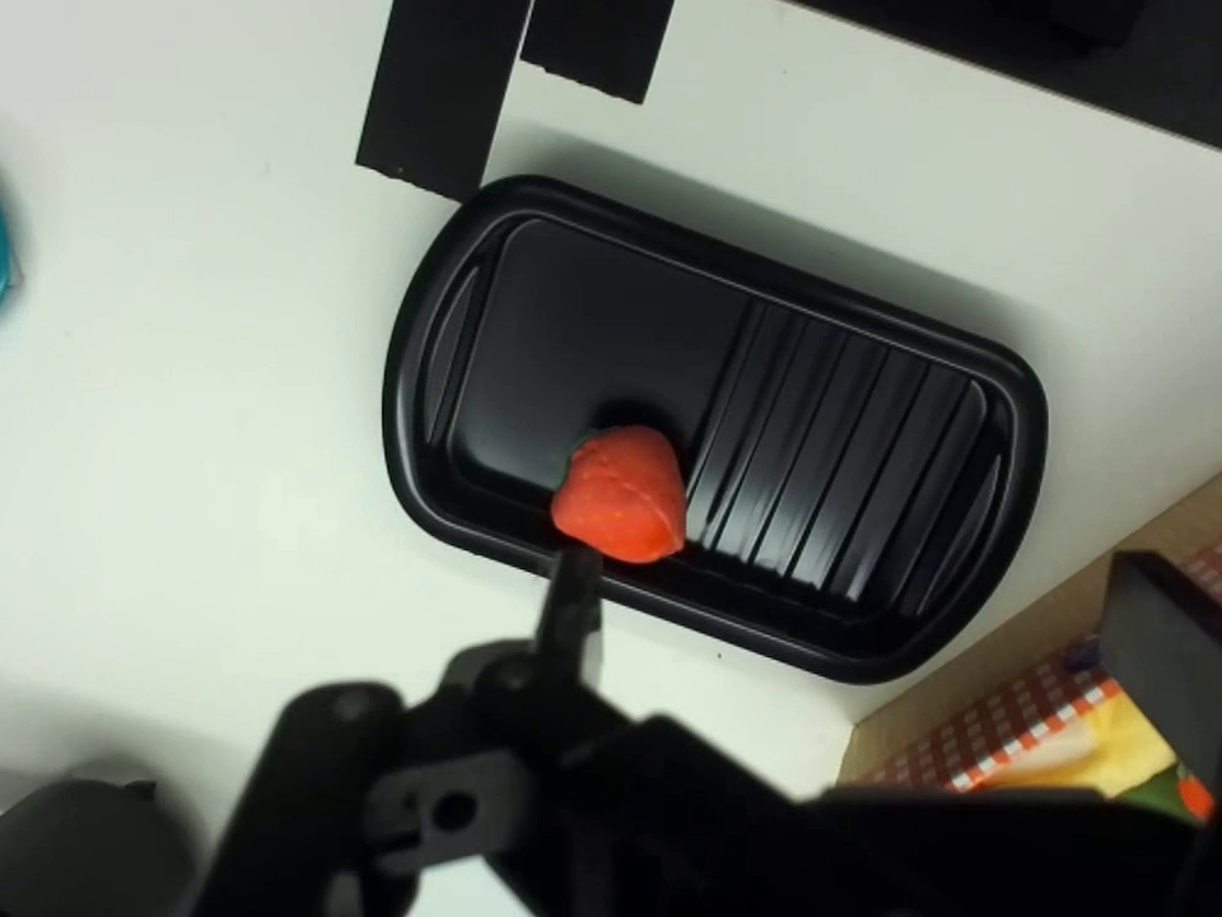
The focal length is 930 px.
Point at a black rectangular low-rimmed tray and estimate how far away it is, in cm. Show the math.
Pixel: (588, 324)
Endpoints: (395, 321), (1016, 552)
Apparent span = sqrt((1016 - 395)**2 + (552 - 321)**2) = 663 px
Physical span ~ 26.2 cm
Distance = focal length * physical span / apparent span = 930 * 26.2 / 663 = 36.8 cm
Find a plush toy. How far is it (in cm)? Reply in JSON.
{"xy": [623, 496], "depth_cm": 35.1}
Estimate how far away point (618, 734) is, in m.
0.10
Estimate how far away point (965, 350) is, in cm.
34.3
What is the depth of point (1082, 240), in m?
0.36
